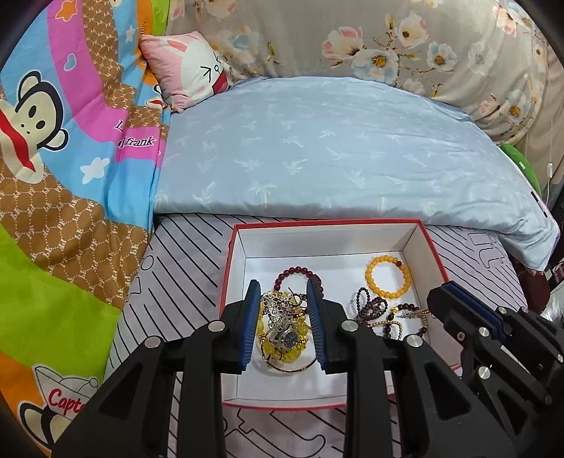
sensor-to-spot at (225, 353) distance ... 6.4 centimetres.
the spot at (280, 215) distance from lens ... 30.6 centimetres.
lens-to-spot at (323, 106) distance ... 58.4 centimetres.
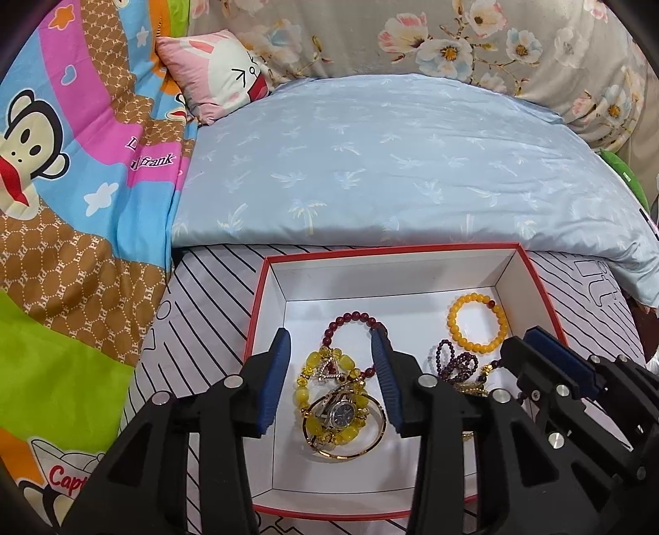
sensor-to-spot at (349, 174) distance ... 31.9 centimetres.
the spot at (372, 297) distance from lens ... 23.9 centimetres.
lens-to-spot at (526, 171) distance ... 32.6 centimetres.
